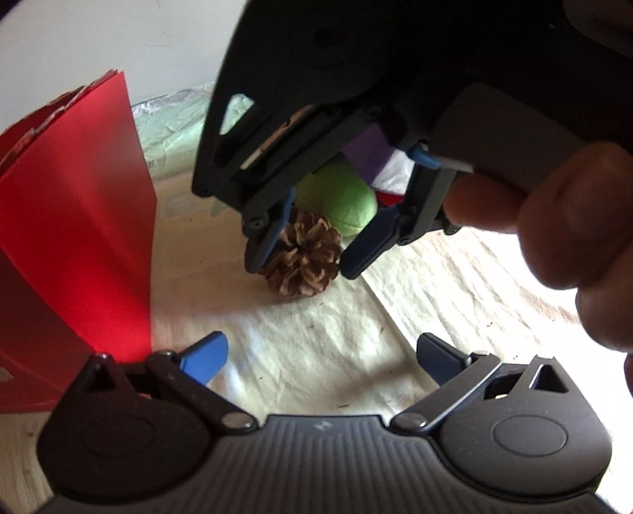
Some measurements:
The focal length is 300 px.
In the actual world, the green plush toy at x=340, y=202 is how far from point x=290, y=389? The distance is about 113 millimeters.
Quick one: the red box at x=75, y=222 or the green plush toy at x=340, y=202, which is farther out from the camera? Farther: the green plush toy
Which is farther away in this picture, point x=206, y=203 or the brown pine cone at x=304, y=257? Farther: point x=206, y=203
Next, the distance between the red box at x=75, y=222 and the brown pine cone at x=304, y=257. I'd say 122 millimeters.
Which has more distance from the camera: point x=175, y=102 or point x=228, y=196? Farther: point x=175, y=102
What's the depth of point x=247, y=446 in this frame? Looks like 51 millimeters.
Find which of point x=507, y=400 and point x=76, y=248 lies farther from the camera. It's point x=76, y=248.
